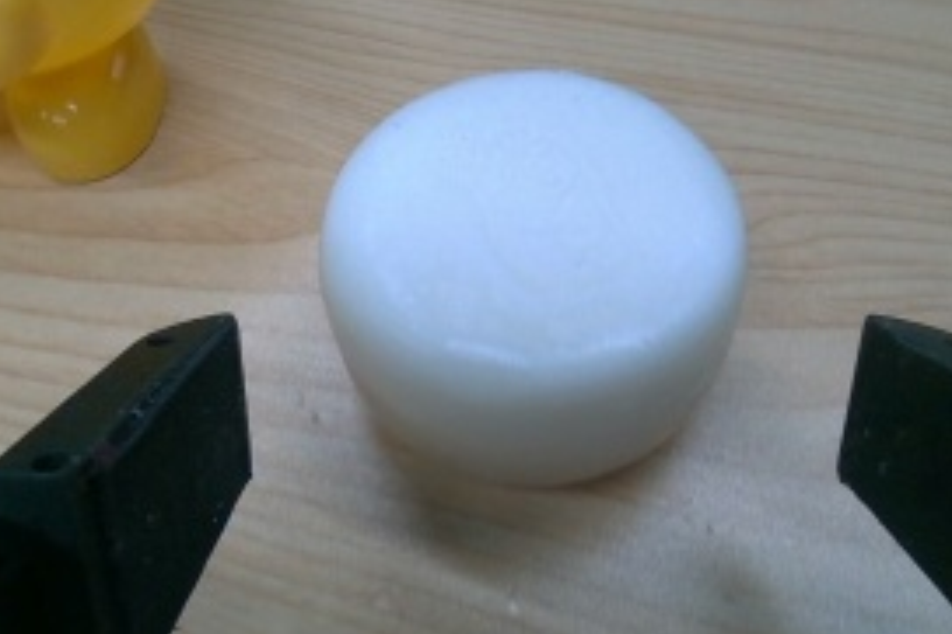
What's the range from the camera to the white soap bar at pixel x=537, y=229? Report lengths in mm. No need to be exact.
109 millimeters
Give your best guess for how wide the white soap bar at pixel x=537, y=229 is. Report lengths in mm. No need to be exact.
60 millimeters
